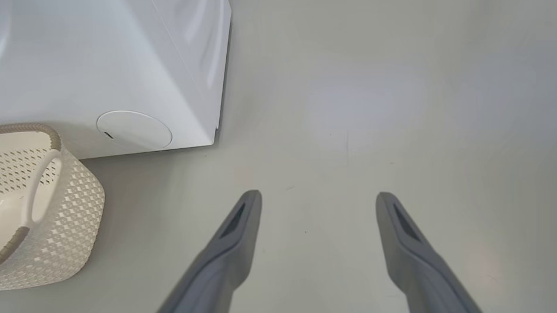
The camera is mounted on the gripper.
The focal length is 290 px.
I need the actual distance from pixel x=78, y=10 to pixel x=492, y=140, not the on-screen one. No need to be exact. Spell it out.
fifty-seven centimetres
How much distance lies between pixel x=118, y=162 and pixel x=231, y=178, point to point? No need to be exact. Spell it out.
twenty-two centimetres
What is the depth value of pixel x=194, y=21? No need to be exact. Spell it out.
forty-five centimetres
What is the depth separation between pixel x=78, y=10 and pixel x=492, y=140, the farther of the two? No need to be exact. Spell it out.
fourteen centimetres
What's the depth to pixel x=231, y=178? No need to be exact. Spell it out.
forty-nine centimetres
Report the depth value at pixel x=142, y=238. No need to be exact. Spell it out.
forty-seven centimetres
Judging from the image, how far is pixel x=487, y=91 from pixel x=142, y=238? No need to be exact. Spell it out.
sixty-three centimetres
